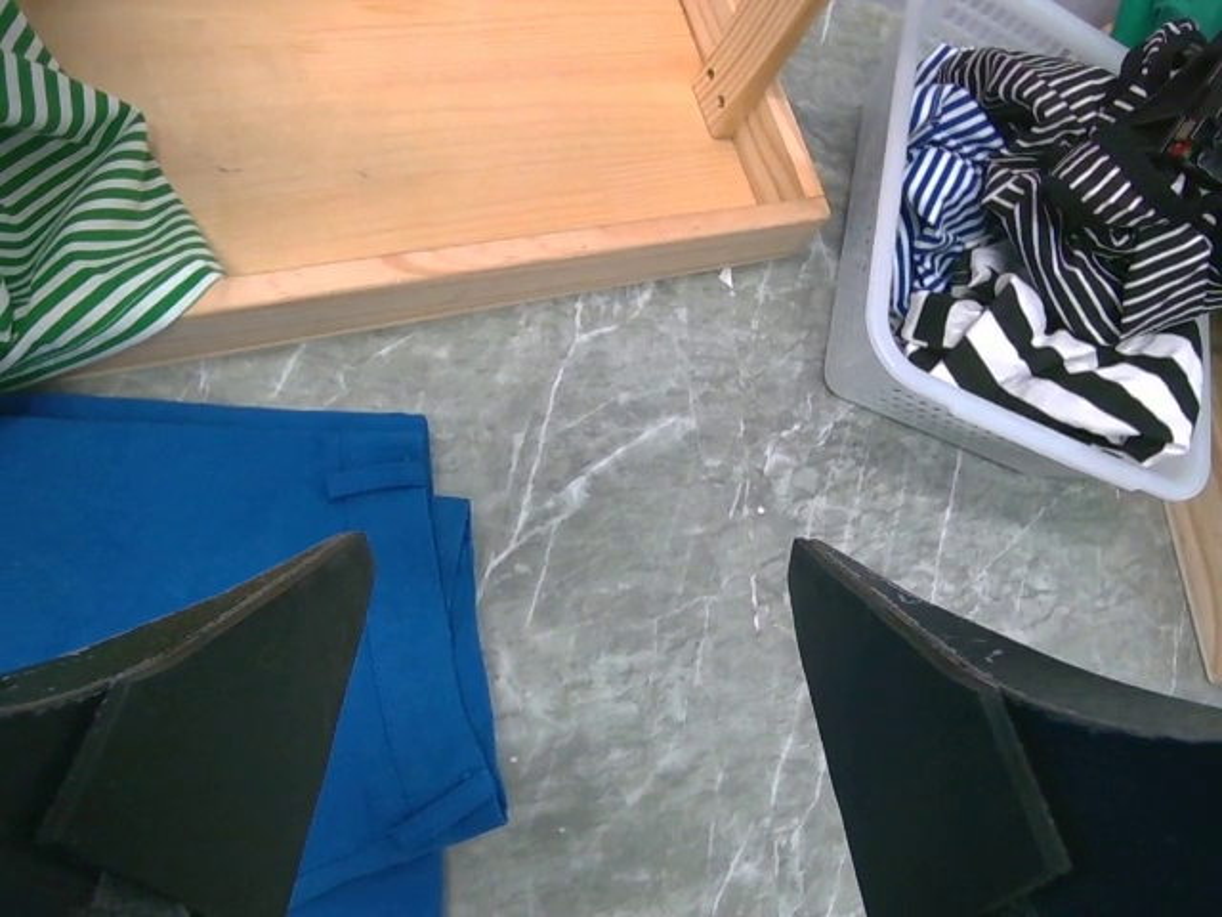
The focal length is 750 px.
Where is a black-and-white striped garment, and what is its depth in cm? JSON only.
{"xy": [1114, 234], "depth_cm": 42.0}
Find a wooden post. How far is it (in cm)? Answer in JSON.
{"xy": [766, 29], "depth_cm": 45.1}
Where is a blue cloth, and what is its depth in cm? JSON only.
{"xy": [121, 491], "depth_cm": 32.8}
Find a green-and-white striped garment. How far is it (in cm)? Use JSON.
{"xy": [107, 258], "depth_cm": 32.9}
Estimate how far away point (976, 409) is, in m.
0.41
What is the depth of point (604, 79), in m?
0.51
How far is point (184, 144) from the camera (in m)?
0.40
